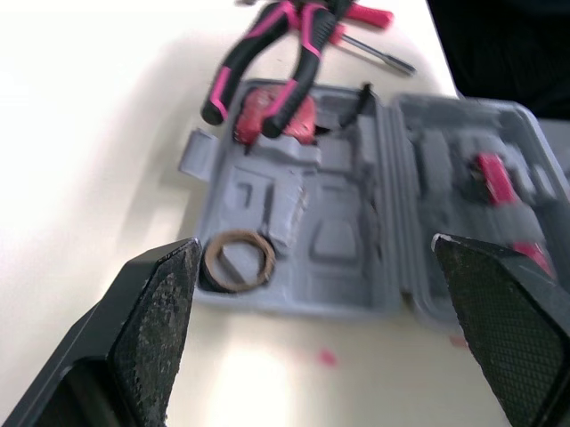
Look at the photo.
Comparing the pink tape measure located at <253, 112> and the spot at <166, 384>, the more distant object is the pink tape measure located at <253, 112>.
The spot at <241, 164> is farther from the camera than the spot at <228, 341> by 6.6 centimeters.
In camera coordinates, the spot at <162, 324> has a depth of 7.2 centimeters.
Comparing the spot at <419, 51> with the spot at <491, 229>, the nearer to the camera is the spot at <491, 229>.
